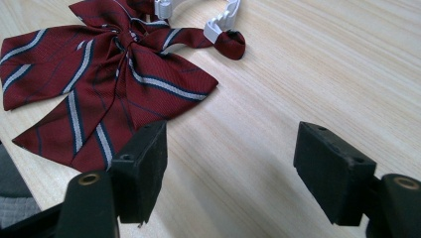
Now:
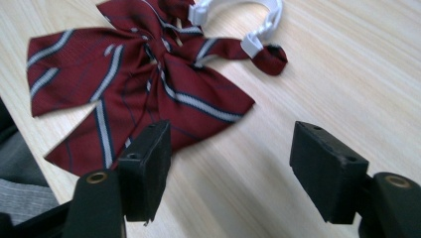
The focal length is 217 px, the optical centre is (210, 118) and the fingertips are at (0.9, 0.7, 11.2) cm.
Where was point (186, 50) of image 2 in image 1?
[152, 39]
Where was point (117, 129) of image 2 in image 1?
[88, 115]
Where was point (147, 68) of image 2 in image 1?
[116, 58]
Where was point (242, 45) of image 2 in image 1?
[204, 32]
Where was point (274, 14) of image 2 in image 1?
[234, 5]
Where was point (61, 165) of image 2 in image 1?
[30, 148]
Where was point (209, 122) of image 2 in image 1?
[175, 102]
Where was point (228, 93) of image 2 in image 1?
[193, 76]
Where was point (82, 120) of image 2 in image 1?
[54, 108]
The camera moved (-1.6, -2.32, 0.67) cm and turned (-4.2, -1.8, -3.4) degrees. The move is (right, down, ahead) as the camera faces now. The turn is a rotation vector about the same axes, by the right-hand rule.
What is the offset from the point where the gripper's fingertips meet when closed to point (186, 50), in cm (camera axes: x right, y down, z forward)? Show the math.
Match in image 1: (152, 39)
Lens distortion: small
With the camera's turn undone = (152, 39) rotated by (4.2, 1.8, 3.4) degrees = (163, 18)
Disparity in y = 18 - 50 = -32 px
Pixels from centre = 18 - 118 = -100 px
Depth = (focal length · move down - pixels from centre · move ahead) / disparity = (217 · (-2.32) - (-100) · 0.67) / (-32) = (-503.44 - (-67)) / (-32) = -436.44 / (-32) = 13.6 cm
Right of the camera = (x - centre x) · depth / focal length = (186 - 210) · 13.6 / 217 = -1.5 cm
Down from the camera = (y - centre y) · depth / focal length = (50 - 118) · 13.6 / 217 = -4.3 cm
Offset = (right, down, depth) - fingertips = (-1.5, -4.3, 13.6) - (0.9, 0.7, 11.2) = (-2.4, -5.0, 2.4) cm
Is that point where the fingertips would close? no
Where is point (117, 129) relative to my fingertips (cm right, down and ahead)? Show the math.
Match in image 1: (88, 115)
Lens distortion: small
With the camera's turn undone = (88, 115) rotated by (4.2, 1.8, 3.4) degrees = (97, 92)
Disparity in y = 92 - 129 = -37 px
Pixels from centre = 92 - 118 = -26 px
Depth = (focal length · move down - pixels from centre · move ahead) / disparity = (217 · (-2.32) - (-26) · 0.67) / (-37) = (-503.44 - (-17.42)) / (-37) = -486.02 / (-37) = 13.1 cm
Right of the camera = (x - centre x) · depth / focal length = (117 - 210) · 13.1 / 217 = -5.6 cm
Down from the camera = (y - centre y) · depth / focal length = (129 - 118) · 13.1 / 217 = 0.7 cm
Offset = (right, down, depth) - fingertips = (-5.6, 0.7, 13.1) - (0.9, 0.7, 11.2) = (-6.5, 0.0, 1.9) cm
Is that point where the fingertips would close? no
